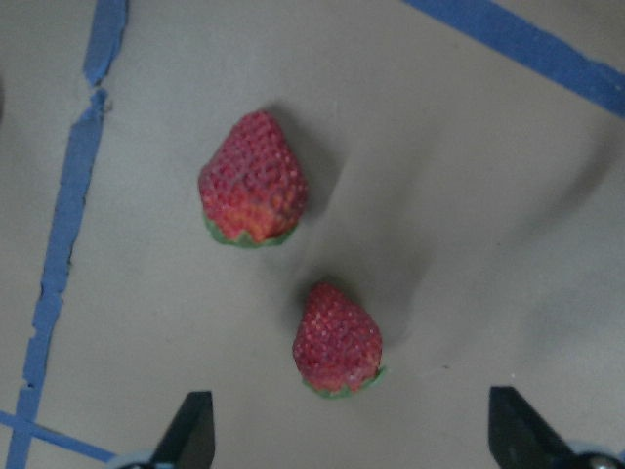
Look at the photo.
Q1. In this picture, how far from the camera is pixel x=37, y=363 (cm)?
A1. roughly 19.7 centimeters

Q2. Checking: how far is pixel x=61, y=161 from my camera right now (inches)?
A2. roughly 6.0 inches

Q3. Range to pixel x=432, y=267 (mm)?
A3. roughly 157 millimeters

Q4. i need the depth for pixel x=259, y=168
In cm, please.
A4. roughly 12.2 centimeters

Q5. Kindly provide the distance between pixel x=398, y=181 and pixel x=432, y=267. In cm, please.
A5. roughly 3.4 centimeters

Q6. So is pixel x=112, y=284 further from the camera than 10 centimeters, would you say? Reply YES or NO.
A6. YES

